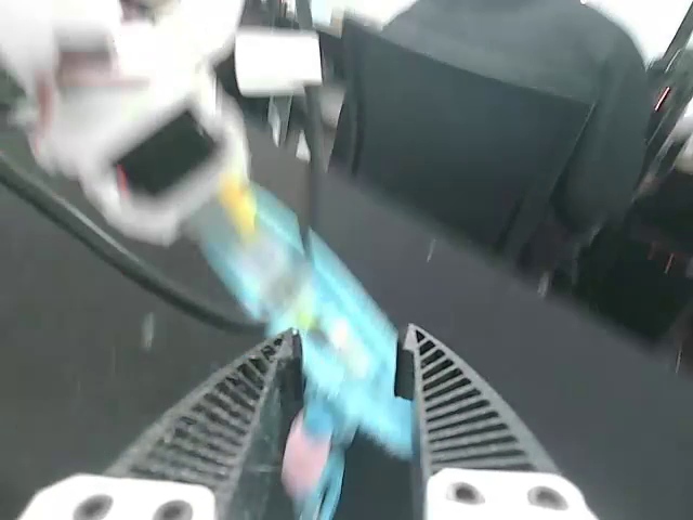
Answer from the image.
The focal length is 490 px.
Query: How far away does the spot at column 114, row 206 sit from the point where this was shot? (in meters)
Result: 0.146 m
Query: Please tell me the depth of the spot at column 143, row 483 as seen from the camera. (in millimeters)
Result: 76 mm
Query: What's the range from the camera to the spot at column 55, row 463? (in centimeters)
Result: 27.2 cm
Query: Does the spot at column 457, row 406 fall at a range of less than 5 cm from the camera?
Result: No
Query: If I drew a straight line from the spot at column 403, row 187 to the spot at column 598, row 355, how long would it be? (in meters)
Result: 0.466 m
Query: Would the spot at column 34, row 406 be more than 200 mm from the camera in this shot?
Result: Yes
